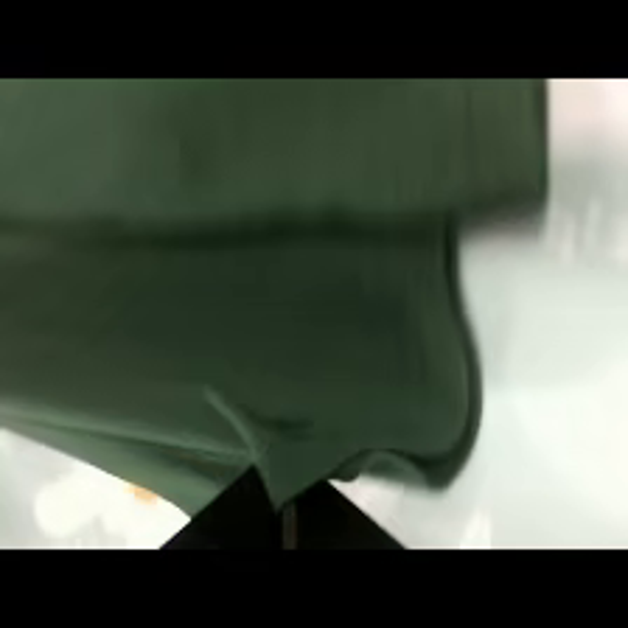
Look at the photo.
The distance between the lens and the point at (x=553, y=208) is 6.8 inches.
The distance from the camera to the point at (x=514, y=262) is 7.3 inches.
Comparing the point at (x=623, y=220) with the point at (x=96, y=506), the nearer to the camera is the point at (x=623, y=220).
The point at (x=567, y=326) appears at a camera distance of 7.0 inches.
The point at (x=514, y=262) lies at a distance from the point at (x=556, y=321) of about 0.8 inches.
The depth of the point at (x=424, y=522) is 9.6 inches.
